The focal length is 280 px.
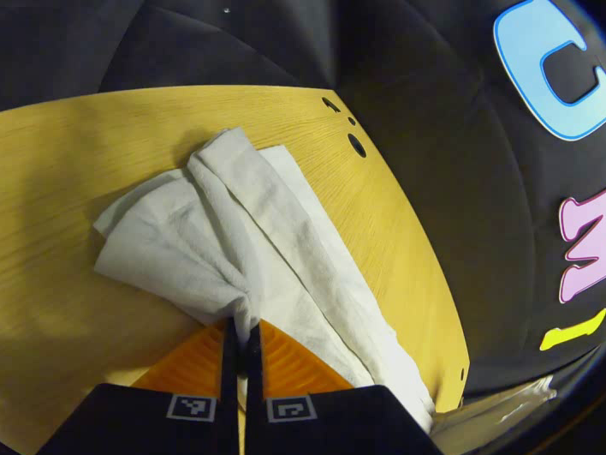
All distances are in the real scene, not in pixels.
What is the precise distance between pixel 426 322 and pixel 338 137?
0.395 metres

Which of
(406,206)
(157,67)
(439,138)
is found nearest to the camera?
(157,67)

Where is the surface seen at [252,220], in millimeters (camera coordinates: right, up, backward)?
(-33, 5, -179)

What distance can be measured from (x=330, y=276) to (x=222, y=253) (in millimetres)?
97

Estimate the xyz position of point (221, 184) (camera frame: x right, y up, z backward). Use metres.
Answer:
(-0.050, 0.030, -0.161)

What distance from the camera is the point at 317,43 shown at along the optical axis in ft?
1.612

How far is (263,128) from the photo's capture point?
0.840 feet

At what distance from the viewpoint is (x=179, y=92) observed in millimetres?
179

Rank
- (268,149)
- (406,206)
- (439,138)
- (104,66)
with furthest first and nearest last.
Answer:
(406,206)
(439,138)
(104,66)
(268,149)

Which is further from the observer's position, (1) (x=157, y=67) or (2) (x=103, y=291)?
(1) (x=157, y=67)

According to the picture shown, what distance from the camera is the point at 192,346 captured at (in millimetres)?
96

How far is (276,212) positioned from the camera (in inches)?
7.75

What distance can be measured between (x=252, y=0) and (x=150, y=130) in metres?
0.508

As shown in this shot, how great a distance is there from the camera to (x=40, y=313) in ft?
0.222

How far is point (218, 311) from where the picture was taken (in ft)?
0.404

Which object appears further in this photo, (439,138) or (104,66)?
(439,138)

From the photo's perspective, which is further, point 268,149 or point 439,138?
point 439,138

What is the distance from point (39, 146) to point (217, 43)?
0.535 meters

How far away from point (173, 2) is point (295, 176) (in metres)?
0.480

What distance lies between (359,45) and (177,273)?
0.619m

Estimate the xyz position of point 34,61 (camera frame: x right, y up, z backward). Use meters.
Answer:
(-0.425, 0.310, -0.198)

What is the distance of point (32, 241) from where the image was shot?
74 millimetres

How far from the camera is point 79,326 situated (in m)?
0.078
